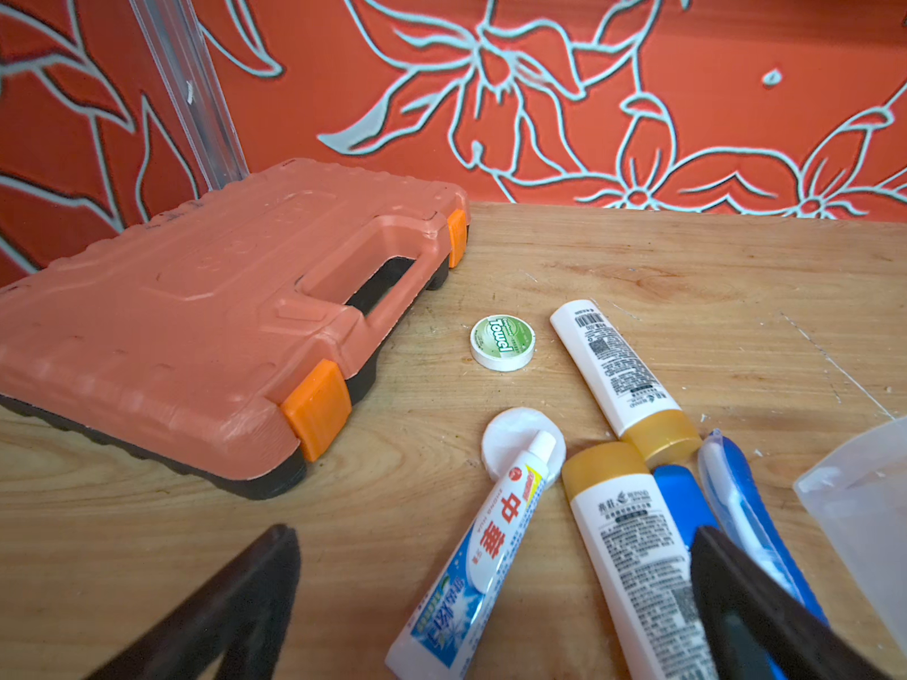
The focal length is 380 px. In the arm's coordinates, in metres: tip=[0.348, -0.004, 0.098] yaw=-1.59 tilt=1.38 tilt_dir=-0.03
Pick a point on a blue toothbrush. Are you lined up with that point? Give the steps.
Blue toothbrush: pixel (739, 506)
Going straight down, the gripper lands at: (492, 654)
Gap right in the picture ≈ 0.116 m
Gap up in the picture ≈ 0.050 m
Picture right, in the arm's axes = (cos(yaw), sin(yaw)) = (cos(-1.59), sin(-1.59)) = (-0.019, -1.000)
Picture up, in the arm's axes = (-sin(yaw), cos(yaw)) = (1.000, -0.019)
Move = gap right · picture right + gap up · picture up = 0.116 · (-0.019, -1.000) + 0.050 · (1.000, -0.019) = (0.048, -0.117) m
Goal = tip + move = (0.348, -0.004) + (0.048, -0.117) = (0.396, -0.121) m
Distance to move = √(0.048² + (-0.117)²) = 0.126 m
Lined up (within 0.02 m)? 0.126 ≥ 0.02, so no
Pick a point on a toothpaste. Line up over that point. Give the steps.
Toothpaste: pixel (481, 560)
Going straight down, the gripper lands at: (492, 654)
Gap right in the picture ≈ -0.005 m
Gap up in the picture ≈ 0.025 m
Picture right, in the arm's axes = (cos(yaw), sin(yaw)) = (cos(-1.59), sin(-1.59)) = (-0.019, -1.000)
Picture up, in the arm's axes = (-sin(yaw), cos(yaw)) = (1.000, -0.019)
Move = gap right · picture right + gap up · picture up = -0.005 · (-0.019, -1.000) + 0.025 · (1.000, -0.019) = (0.025, 0.005) m
Goal = tip + move = (0.348, -0.004) + (0.025, 0.005) = (0.373, 0.001) m
Distance to move = √(0.025² + 0.005²) = 0.025 m
Lined up to begin with (within 0.02 m)? 0.025 ≥ 0.02, so no
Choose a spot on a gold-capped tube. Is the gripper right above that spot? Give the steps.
Gold-capped tube: pixel (615, 370)
Going straight down, the gripper lands at: (492, 654)
Gap right in the picture ≈ 0.074 m
Gap up in the picture ≈ 0.124 m
Picture right, in the arm's axes = (cos(yaw), sin(yaw)) = (cos(-1.59), sin(-1.59)) = (-0.019, -1.000)
Picture up, in the arm's axes = (-sin(yaw), cos(yaw)) = (1.000, -0.019)
Move = gap right · picture right + gap up · picture up = 0.074 · (-0.019, -1.000) + 0.124 · (1.000, -0.019) = (0.123, -0.076) m
Goal = tip + move = (0.348, -0.004) + (0.123, -0.076) = (0.471, -0.080) m
Distance to move = √(0.123² + (-0.076)²) = 0.145 m
Lined up (within 0.02 m)? 0.145 ≥ 0.02, so no
